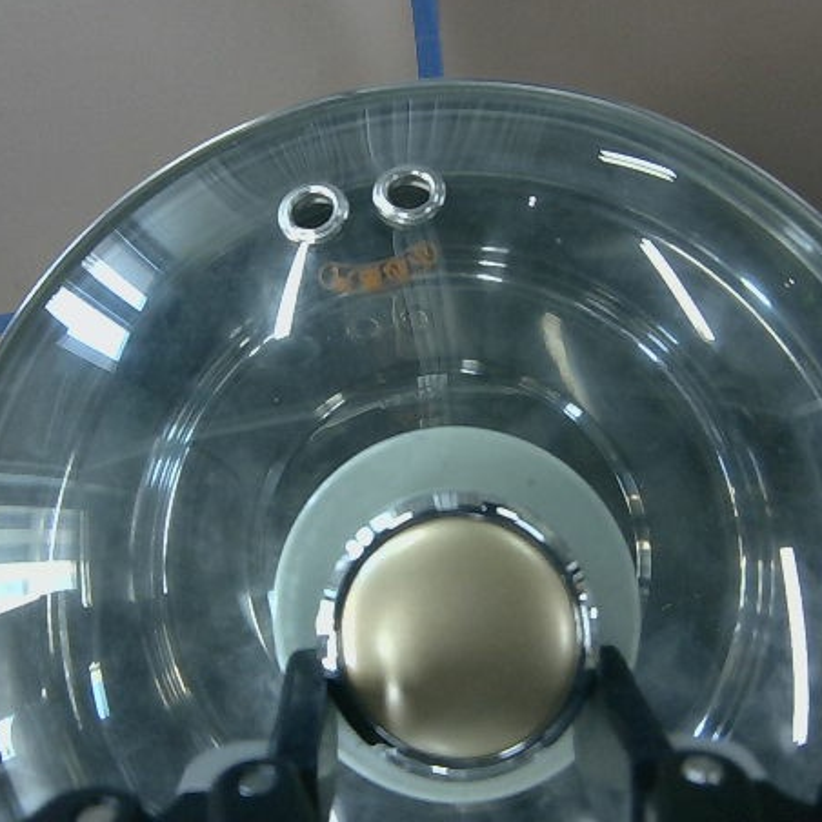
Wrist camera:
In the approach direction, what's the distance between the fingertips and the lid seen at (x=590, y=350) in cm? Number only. 5.2
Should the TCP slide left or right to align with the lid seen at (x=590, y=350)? right
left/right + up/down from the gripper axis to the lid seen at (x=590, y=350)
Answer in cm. right by 3.7, up by 6.3
